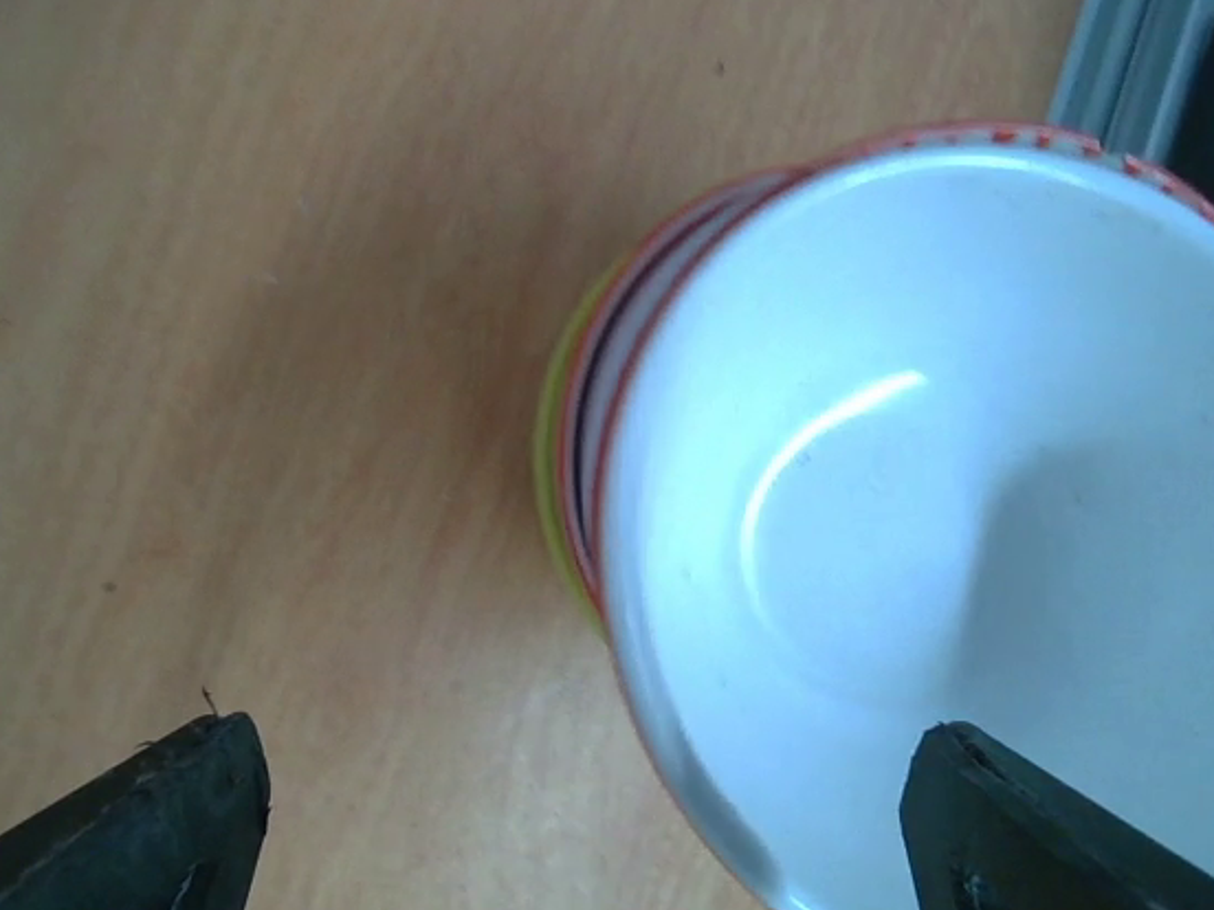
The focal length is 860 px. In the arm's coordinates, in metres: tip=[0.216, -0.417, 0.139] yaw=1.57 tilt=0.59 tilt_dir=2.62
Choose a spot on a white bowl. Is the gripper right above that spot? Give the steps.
White bowl: pixel (935, 513)
Going straight down, the gripper lands at: (425, 619)
Offset right in the picture ~ 0.078 m
Offset up in the picture ~ 0.028 m
Picture right, in the arm's axes = (cos(yaw), sin(yaw)) = (cos(1.57), sin(1.57)) = (0.001, 1.000)
Picture up, in the arm's axes = (-sin(yaw), cos(yaw)) = (-1.000, 0.001)
Move = offset right * picture right + offset up * picture up = 0.078 * (0.001, 1.000) + 0.028 * (-1.000, 0.001) = (-0.028, 0.078) m
New position = tip + move = (0.216, -0.417) + (-0.028, 0.078) = (0.188, -0.339) m
Length of the move = sqrt((-0.028)**2 + 0.078**2) = 0.083 m
Lined up (within 0.02 m)? 0.083 >= 0.02, so no
